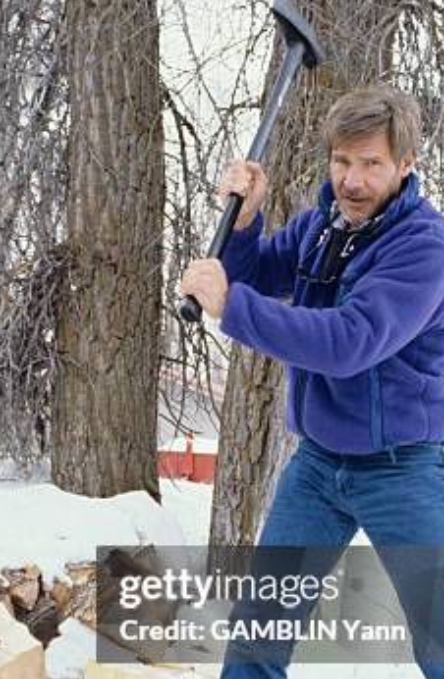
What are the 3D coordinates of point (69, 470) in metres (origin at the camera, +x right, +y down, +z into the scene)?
(-0.62, 0.53, 3.82)

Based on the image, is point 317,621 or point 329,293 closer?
point 329,293

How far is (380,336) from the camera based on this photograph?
183 centimetres

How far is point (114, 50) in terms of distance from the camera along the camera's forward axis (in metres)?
3.84

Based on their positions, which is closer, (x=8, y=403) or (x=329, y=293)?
(x=329, y=293)

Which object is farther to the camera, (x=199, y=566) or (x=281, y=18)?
(x=199, y=566)

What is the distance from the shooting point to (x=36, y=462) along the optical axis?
4.10 meters

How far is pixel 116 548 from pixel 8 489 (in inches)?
26.5

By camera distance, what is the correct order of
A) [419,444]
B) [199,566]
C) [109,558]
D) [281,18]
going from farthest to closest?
[199,566], [109,558], [281,18], [419,444]

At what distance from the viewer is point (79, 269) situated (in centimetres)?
387

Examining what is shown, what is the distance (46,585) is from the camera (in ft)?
9.28

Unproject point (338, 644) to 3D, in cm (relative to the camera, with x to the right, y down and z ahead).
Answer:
(43, 112, 341)

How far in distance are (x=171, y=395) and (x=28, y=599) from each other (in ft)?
6.20

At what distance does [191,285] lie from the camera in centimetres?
188

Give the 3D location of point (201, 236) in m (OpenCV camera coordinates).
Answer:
(-0.09, -0.43, 4.01)

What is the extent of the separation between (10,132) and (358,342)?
2.75 metres

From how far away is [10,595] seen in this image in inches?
107

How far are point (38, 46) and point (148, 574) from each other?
2294 millimetres

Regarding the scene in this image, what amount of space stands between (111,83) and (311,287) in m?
2.03

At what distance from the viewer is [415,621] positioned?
80.7 inches

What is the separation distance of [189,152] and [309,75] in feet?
3.47

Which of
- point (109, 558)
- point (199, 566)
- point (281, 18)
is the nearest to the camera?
point (281, 18)

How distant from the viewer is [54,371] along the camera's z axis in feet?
12.8
